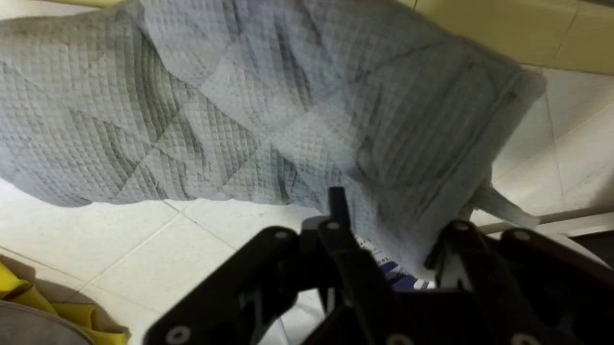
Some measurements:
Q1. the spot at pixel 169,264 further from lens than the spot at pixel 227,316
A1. Yes.

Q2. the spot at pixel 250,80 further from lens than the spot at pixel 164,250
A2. No.

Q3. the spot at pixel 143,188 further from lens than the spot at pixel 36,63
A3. Yes.

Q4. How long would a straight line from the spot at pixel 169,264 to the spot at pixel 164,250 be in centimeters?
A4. Approx. 1.9 cm.

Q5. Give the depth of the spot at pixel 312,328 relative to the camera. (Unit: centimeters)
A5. Approx. 45.0 cm.

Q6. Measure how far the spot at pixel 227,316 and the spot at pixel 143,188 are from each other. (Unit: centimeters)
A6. Approx. 14.8 cm.

